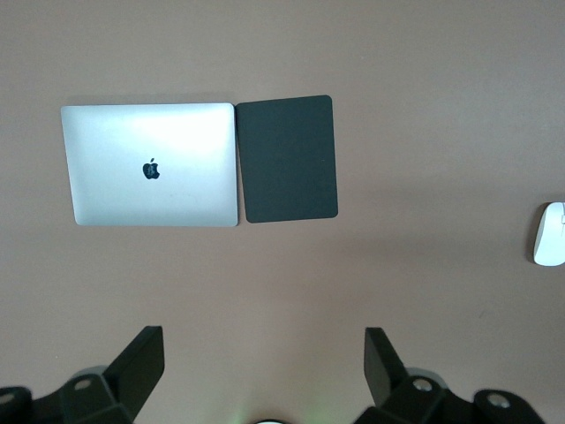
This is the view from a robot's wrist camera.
is the silver laptop @ (150, 163) over 0.47 metres wide
No.
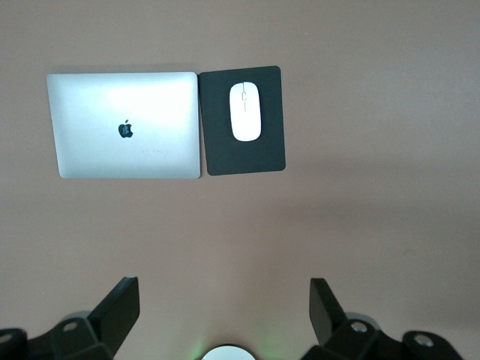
is the white mouse @ (245, 118) over 0.079 metres wide
No.
